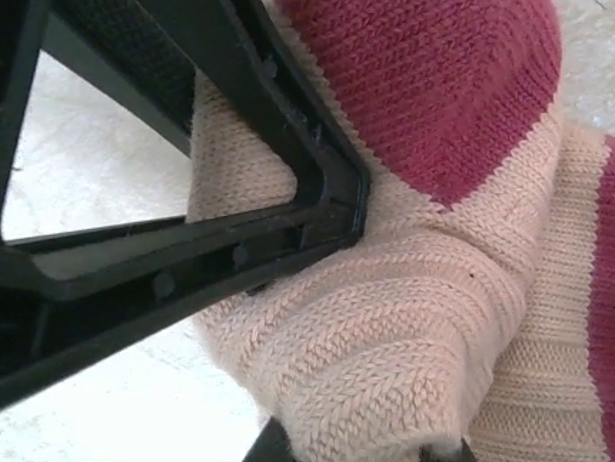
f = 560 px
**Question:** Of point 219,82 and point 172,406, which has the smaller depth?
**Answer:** Weighing point 219,82 against point 172,406 for camera distance, the nearer is point 219,82.

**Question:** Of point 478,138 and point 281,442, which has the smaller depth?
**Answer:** Weighing point 478,138 against point 281,442 for camera distance, the nearer is point 281,442.

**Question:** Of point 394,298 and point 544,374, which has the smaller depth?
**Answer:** Weighing point 394,298 against point 544,374 for camera distance, the nearer is point 394,298.

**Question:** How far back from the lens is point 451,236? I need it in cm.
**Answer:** The z-distance from the camera to point 451,236 is 9.2 centimeters.

